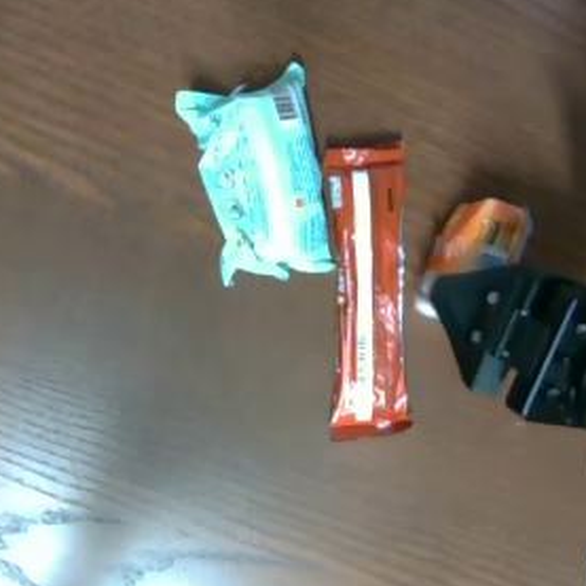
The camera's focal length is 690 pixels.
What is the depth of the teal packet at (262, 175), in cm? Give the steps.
Physical size: about 6.8 cm
Endpoints: (203, 185), (318, 166)
Size in pixels = sqrt((318 - 203)^2 + (185 - 166)^2) = 117 px
Distance = focal length * physical size / size in pixels = 690 * 6.8 / 117 = 40.1 cm
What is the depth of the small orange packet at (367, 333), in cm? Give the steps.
Physical size: about 17.7 cm
Endpoints: (362, 150), (371, 437)
Size in pixels = sqrt((371 - 362)^2 + (437 - 150)^2) = 287 px
Distance = focal length * physical size / size in pixels = 690 * 17.7 / 287 = 42.6 cm
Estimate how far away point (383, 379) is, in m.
0.422
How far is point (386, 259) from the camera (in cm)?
41.3
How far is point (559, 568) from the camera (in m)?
0.460
